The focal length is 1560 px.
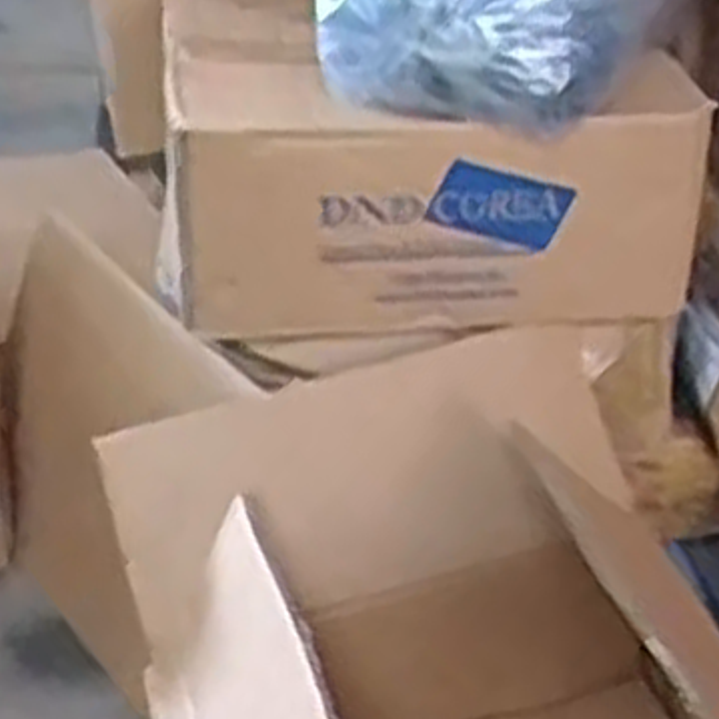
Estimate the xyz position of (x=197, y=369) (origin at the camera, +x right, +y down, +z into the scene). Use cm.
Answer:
(-10.4, 0.6, 100.0)

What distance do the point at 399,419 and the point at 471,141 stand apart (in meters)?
0.178

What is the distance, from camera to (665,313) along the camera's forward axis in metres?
1.010

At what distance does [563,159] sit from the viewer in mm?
917

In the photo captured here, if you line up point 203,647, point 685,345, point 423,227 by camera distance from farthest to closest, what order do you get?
point 685,345
point 423,227
point 203,647

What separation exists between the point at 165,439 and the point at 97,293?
18.6cm

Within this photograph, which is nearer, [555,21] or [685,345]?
[555,21]

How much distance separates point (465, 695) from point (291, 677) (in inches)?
9.98

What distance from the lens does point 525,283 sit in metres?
0.977

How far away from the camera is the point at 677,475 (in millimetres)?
1110

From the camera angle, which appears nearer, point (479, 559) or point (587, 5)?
point (587, 5)

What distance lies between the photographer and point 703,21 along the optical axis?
4.007ft

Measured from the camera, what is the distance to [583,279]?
986mm

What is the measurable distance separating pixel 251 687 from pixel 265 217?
29.1cm

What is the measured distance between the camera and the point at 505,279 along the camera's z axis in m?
0.974

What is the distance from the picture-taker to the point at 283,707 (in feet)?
2.470

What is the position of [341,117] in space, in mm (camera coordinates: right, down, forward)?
(-11, -151, 981)

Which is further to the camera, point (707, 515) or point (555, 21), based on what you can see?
point (707, 515)

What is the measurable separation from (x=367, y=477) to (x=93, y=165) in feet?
2.373

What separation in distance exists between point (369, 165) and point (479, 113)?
7.1cm

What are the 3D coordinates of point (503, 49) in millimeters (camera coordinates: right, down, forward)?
(81, -174, 882)

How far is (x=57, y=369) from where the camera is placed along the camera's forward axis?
1.136 meters

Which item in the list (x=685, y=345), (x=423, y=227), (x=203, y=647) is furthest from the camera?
(x=685, y=345)
